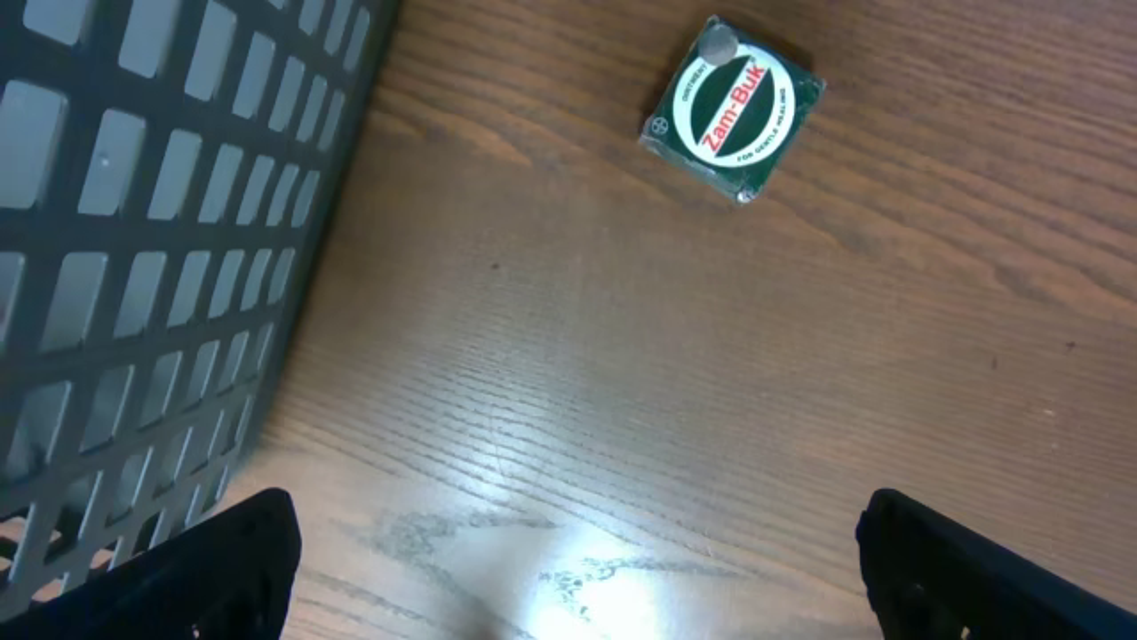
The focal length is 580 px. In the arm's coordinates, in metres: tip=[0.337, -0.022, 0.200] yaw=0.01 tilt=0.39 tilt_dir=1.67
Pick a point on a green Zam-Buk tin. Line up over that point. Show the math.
Green Zam-Buk tin: at (739, 98)
Where the gripper would land: (585, 359)
Error right in the image: about 0.070 m
Error up in the image: about 0.125 m
Image right, in the arm's axes = (cos(yaw), sin(yaw)) = (cos(0.01), sin(0.01)) = (1.000, 0.010)
Image up, in the arm's axes = (-sin(yaw), cos(yaw)) = (-0.010, 1.000)
Move = error right * image right + error up * image up = 0.070 * (1.000, 0.010) + 0.125 * (-0.010, 1.000) = (0.069, 0.126) m
Goal = tip + move = (0.337, -0.022) + (0.069, 0.126) = (0.406, 0.104) m
Length of the move = sqrt(0.069^2 + 0.126^2) = 0.144 m
Lined up before the move (within 0.02 m)? 0.144 >= 0.02, so no
